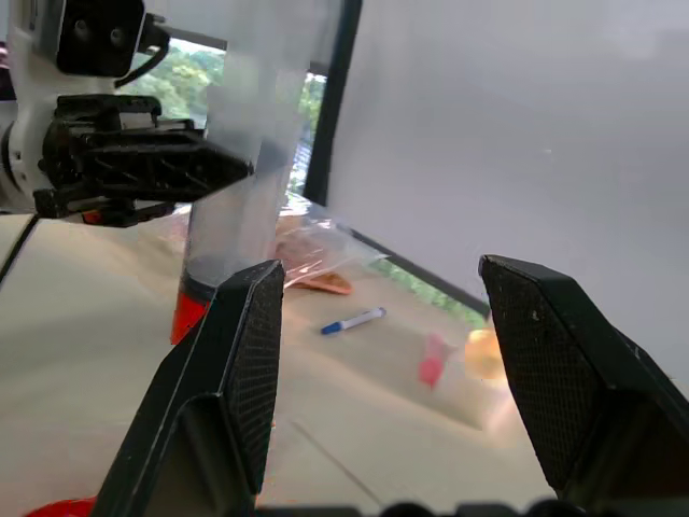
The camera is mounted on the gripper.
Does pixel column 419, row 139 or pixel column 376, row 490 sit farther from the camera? Pixel column 419, row 139 sits farther back.
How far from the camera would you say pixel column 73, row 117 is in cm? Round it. Close to 19 centimetres.
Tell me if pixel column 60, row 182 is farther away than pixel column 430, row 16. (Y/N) N
